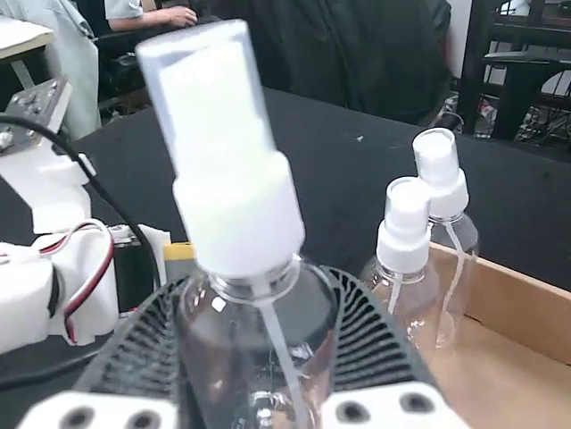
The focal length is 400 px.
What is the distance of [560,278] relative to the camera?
28.5 centimetres

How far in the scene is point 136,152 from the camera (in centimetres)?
52.5

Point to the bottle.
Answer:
[235,312]

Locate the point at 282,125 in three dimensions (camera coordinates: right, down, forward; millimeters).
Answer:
(2, -112, 526)

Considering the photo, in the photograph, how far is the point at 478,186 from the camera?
1.207 feet

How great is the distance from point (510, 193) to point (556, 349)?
0.469 feet

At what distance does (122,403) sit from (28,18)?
1.528 m

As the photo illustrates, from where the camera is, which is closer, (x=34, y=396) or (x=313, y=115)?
(x=34, y=396)

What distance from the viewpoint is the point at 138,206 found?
1.440ft

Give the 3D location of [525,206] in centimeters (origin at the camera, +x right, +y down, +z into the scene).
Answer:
(20.4, -0.5, 33.9)

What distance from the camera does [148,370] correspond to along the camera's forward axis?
0.088m

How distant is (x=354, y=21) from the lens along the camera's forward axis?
2.712 ft

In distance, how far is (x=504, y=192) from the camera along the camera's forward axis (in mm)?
355

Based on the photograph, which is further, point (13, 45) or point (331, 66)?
point (13, 45)

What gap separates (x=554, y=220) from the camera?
322 mm

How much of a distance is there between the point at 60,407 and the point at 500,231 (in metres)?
0.331

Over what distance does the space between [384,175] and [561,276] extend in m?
0.182

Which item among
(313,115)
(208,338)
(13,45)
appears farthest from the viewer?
(13,45)
